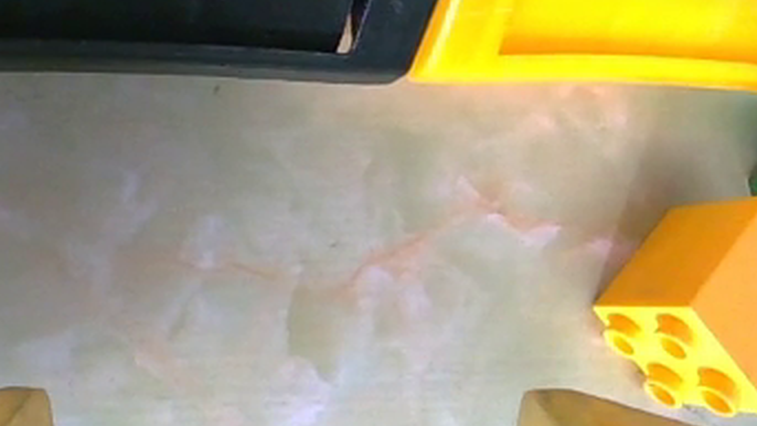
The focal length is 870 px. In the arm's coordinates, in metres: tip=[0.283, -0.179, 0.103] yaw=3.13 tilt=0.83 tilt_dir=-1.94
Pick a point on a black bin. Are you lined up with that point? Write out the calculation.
Black bin: at (78, 1)
Where the gripper would land, going straight down: (130, 356)
Offset right in the image ~ -0.020 m
Offset up in the image ~ 0.059 m
Image right, in the arm's axes = (cos(yaw), sin(yaw)) = (cos(3.13), sin(3.13)) = (-1.000, 0.012)
Image up, in the arm's axes = (-sin(yaw), cos(yaw)) = (-0.012, -1.000)
Move = offset right * image right + offset up * image up = -0.020 * (-1.000, 0.012) + 0.059 * (-0.012, -1.000) = (0.019, -0.059) m
Target = tip + move = (0.283, -0.179) + (0.019, -0.059) = (0.302, -0.238) m
Length of the move = sqrt(0.019**2 + (-0.059)**2) = 0.062 m
Lined up (within 0.02 m)? 0.062 >= 0.02, so no
